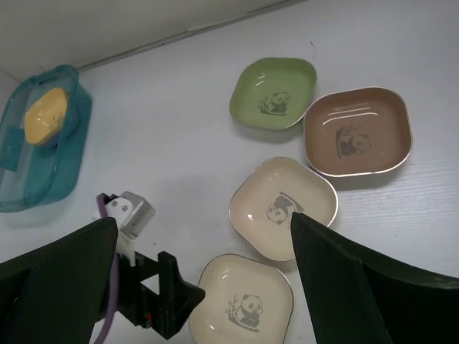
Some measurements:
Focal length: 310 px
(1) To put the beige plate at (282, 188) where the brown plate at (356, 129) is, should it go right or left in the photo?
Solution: right
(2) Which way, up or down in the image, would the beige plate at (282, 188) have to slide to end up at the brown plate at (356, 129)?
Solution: up
